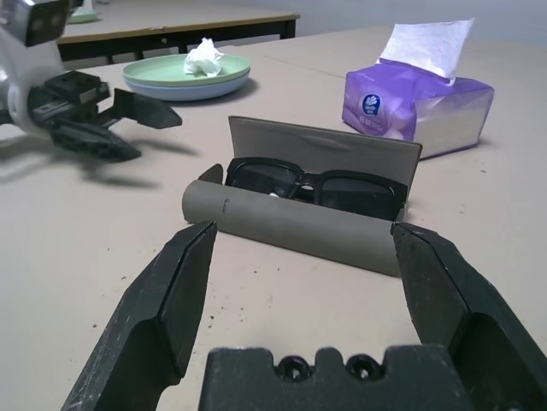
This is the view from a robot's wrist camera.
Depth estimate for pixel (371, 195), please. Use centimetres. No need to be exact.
Pixel (371, 195) sits about 23 centimetres away.
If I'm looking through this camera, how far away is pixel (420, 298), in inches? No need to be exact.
That's 4 inches.
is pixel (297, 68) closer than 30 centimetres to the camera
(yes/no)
No
